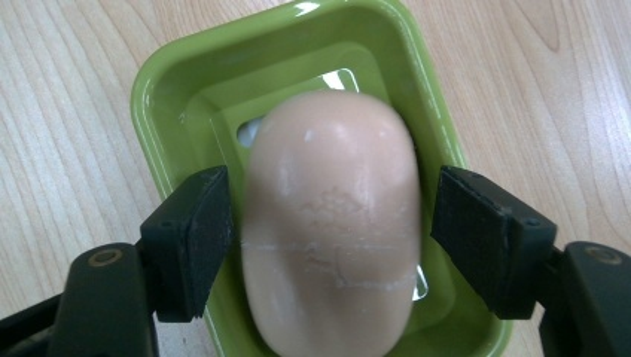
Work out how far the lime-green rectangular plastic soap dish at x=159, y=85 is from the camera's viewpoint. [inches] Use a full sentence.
The estimated depth of the lime-green rectangular plastic soap dish at x=159, y=85 from the camera is 3.8 inches.
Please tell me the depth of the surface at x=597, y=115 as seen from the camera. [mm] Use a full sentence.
In this image, the depth of the surface at x=597, y=115 is roughly 139 millimetres.
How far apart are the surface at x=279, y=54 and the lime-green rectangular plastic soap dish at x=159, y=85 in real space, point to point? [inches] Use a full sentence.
distance from the surface at x=279, y=54 to the lime-green rectangular plastic soap dish at x=159, y=85 is roughly 1.6 inches
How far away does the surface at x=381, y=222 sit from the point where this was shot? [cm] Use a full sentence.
Looking through the camera, the surface at x=381, y=222 is about 7.9 centimetres away.
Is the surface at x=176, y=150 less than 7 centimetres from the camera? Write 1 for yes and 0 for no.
0
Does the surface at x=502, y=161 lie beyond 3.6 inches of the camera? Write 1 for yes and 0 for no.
1
